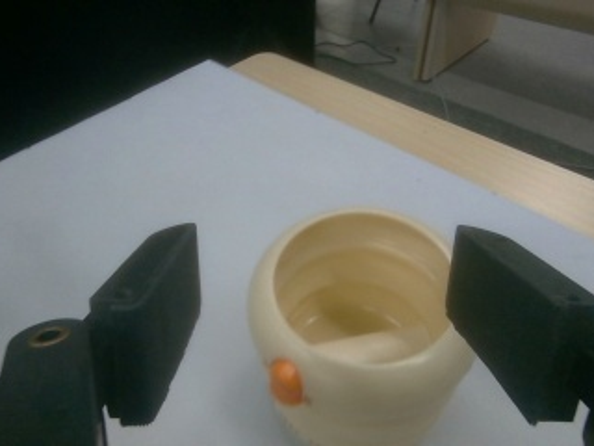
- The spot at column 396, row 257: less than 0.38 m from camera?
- Yes.
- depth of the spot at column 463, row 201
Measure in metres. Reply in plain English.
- I'd estimate 0.339 m.
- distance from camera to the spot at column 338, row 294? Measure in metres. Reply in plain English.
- Somewhere near 0.244 m.
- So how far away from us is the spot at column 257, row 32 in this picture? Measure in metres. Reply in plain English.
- 1.133 m from the camera.
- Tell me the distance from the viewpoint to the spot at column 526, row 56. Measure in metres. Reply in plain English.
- Its depth is about 1.836 m.
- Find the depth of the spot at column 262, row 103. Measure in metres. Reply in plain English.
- The camera is 0.455 m from the spot at column 262, row 103.
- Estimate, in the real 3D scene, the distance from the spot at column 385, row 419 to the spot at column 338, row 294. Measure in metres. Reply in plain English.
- It comes to 0.094 m.
